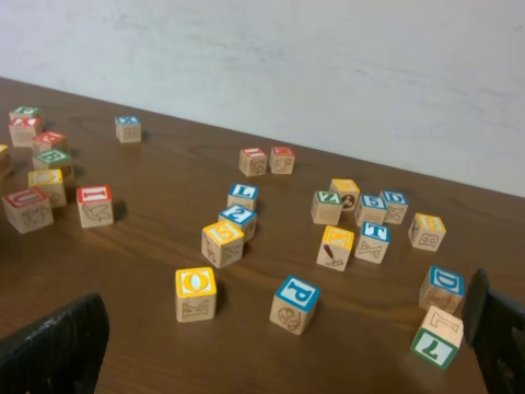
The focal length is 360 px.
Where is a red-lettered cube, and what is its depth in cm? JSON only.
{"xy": [95, 209], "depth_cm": 35.0}
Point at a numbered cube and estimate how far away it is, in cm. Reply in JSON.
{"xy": [294, 300], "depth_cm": 27.8}
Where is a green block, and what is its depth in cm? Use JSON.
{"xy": [431, 346], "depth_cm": 28.4}
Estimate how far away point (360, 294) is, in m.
0.340
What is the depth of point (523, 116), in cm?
53.4
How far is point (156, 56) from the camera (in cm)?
60.1
